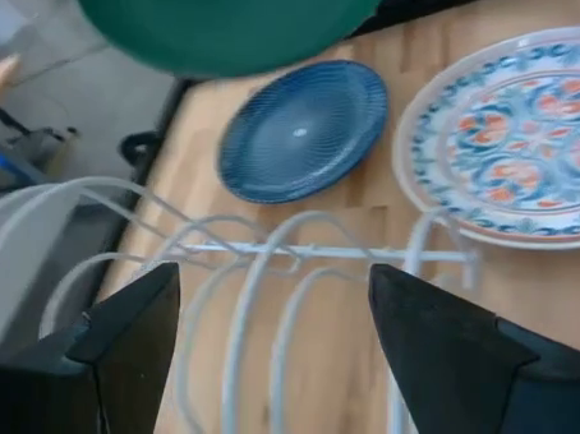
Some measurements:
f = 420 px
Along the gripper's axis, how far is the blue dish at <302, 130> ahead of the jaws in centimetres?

41.6 cm.

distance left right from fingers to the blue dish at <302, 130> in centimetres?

6.6 cm to the right.

